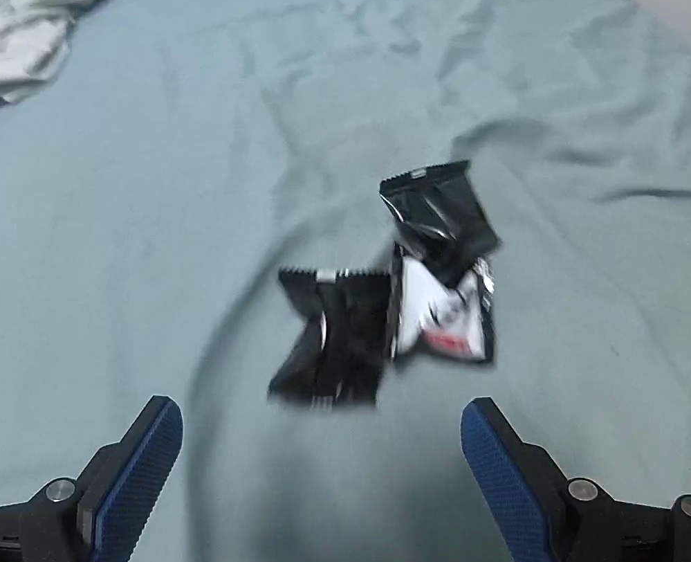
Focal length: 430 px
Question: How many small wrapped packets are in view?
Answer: Three packets

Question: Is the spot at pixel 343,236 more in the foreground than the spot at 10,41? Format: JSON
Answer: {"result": true}

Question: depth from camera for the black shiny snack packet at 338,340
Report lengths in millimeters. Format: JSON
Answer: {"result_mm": 189}

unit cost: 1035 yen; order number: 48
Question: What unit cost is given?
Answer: The unit cost given is 1035 yen.

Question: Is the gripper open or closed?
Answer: The gripper is open.

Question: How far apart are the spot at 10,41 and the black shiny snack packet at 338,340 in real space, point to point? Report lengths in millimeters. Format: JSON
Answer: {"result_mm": 542}

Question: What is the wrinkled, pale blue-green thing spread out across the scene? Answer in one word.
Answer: Cloth

